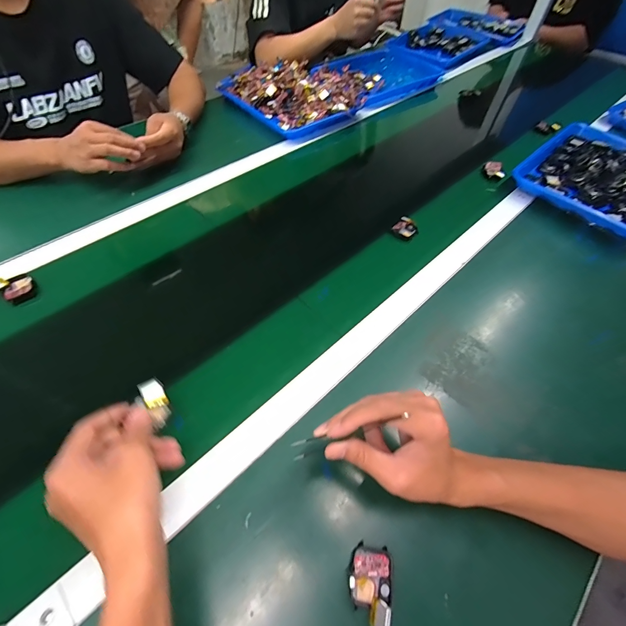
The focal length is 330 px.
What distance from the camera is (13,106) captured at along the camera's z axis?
653 millimetres

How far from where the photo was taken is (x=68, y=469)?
0.826 ft

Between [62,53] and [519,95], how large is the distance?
1.954 metres

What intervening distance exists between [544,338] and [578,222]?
0.957 ft

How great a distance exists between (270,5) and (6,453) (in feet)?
4.066

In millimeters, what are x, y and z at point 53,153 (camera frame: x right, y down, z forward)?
(-458, -282, 574)

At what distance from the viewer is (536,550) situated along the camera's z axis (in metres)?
0.310

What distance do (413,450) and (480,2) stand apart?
7.470ft

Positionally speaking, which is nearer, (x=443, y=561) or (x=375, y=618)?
(x=375, y=618)

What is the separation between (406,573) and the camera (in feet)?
1.000

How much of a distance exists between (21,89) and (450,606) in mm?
1066

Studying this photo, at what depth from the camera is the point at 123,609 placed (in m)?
0.210

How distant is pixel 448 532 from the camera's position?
0.319 meters

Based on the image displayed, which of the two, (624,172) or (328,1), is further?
(328,1)

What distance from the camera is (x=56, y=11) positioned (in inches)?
24.92

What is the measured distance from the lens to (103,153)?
1.784ft

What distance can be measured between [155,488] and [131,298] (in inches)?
30.42

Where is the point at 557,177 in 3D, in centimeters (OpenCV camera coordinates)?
(48.5, -26.8, 64.4)

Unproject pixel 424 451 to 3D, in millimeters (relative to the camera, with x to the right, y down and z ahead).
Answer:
(93, 115, 270)

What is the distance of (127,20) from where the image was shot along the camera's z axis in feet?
2.450

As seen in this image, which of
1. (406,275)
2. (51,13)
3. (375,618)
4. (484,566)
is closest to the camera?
(375,618)

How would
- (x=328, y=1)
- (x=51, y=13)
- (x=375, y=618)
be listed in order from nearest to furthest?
(x=375, y=618) → (x=51, y=13) → (x=328, y=1)

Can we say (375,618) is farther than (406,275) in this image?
No
